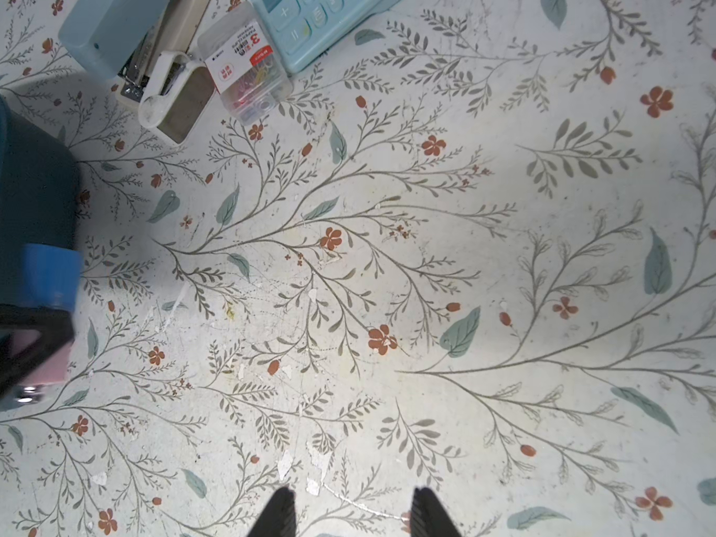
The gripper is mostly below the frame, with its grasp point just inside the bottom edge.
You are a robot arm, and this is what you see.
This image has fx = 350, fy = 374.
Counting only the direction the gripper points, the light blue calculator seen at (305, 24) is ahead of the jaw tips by 25.2 centimeters.
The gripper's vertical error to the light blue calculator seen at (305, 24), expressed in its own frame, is 14.5 centimeters up.
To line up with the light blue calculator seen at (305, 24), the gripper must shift left.
